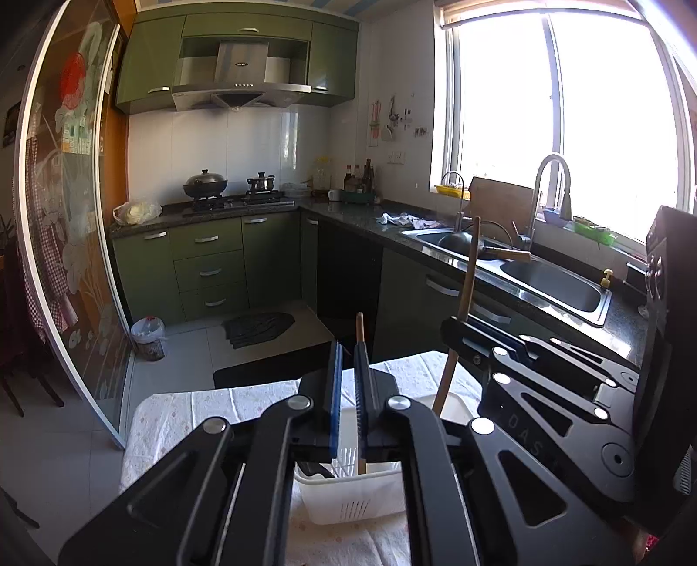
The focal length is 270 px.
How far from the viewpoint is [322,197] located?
207.6 centimetres

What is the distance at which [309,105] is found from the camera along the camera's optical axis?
191.8 centimetres

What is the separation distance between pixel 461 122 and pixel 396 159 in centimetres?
52.1

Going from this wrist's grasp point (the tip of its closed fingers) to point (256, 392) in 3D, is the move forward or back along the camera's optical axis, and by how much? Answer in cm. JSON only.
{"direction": "forward", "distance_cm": 26.0}

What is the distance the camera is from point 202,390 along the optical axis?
120.1 cm

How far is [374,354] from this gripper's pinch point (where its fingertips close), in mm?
1149

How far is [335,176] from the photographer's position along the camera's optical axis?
212.7 centimetres

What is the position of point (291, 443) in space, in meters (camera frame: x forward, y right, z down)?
(0.065, -0.015, 0.044)

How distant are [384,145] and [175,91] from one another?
4.716 feet

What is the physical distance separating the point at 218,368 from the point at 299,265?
2.960 ft

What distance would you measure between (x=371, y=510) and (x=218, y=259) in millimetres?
1644

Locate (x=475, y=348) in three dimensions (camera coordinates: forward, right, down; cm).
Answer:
(12.7, 6.8, 3.3)

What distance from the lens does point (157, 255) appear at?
132.8 centimetres

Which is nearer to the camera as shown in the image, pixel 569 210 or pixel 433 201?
pixel 569 210

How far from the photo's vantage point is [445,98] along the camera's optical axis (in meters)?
1.233

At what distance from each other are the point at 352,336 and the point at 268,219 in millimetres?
897

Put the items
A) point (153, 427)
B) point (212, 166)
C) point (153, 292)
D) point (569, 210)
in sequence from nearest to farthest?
point (153, 427), point (569, 210), point (153, 292), point (212, 166)

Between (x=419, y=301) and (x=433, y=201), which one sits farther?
(x=433, y=201)

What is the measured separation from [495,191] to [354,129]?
1245 mm

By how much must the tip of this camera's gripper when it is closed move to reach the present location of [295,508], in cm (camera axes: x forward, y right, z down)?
(9.1, -5.7, 21.9)

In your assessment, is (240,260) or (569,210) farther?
(240,260)

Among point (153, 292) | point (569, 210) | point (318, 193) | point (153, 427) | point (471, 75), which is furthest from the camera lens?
point (318, 193)

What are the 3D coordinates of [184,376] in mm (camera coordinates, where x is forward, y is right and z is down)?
(1261, -922, 519)

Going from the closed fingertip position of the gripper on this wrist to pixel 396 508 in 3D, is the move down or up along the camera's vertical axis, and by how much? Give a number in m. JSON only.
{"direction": "down", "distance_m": 0.198}

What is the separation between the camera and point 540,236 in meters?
0.924

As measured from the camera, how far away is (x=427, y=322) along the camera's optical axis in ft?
2.888

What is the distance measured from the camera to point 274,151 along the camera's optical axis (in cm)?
195.1
